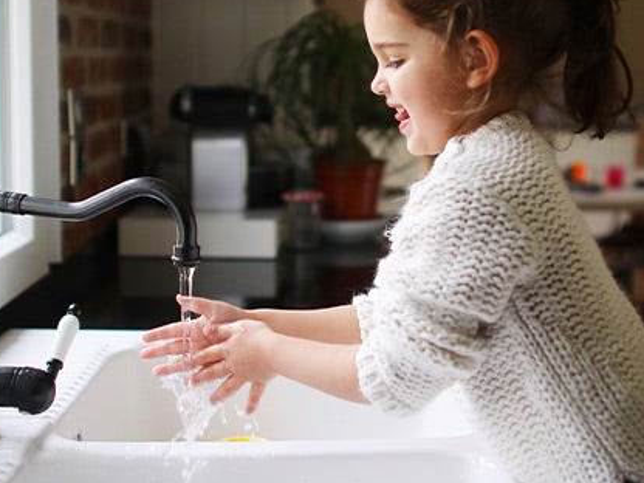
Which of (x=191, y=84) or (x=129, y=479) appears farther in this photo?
(x=191, y=84)

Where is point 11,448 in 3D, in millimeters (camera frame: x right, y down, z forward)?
(-294, 196, 1190)

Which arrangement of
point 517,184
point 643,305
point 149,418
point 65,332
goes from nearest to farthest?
point 517,184
point 65,332
point 149,418
point 643,305

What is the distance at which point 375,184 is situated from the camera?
9.72 feet

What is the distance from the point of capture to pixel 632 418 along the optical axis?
1119 mm

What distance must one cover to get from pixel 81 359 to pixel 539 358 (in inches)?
27.1

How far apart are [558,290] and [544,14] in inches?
10.8

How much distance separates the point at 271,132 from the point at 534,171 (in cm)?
211

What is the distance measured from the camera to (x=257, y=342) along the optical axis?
47.6 inches

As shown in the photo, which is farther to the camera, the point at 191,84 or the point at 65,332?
the point at 191,84

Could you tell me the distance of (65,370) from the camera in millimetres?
1524

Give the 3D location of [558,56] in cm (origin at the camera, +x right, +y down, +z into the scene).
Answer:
(23, -18, 124)

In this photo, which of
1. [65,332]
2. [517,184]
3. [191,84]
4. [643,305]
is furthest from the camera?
[643,305]

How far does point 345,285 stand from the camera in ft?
7.43

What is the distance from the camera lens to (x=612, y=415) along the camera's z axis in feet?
3.65

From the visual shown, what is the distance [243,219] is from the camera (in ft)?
8.34

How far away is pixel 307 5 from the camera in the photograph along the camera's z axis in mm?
3261

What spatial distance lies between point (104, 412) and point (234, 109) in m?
1.29

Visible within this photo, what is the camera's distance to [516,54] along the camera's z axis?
1188 mm

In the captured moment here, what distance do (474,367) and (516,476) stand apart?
13 cm

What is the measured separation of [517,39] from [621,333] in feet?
0.95

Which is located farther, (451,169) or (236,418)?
(236,418)

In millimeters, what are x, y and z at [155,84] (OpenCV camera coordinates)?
(-432, -407, 3272)
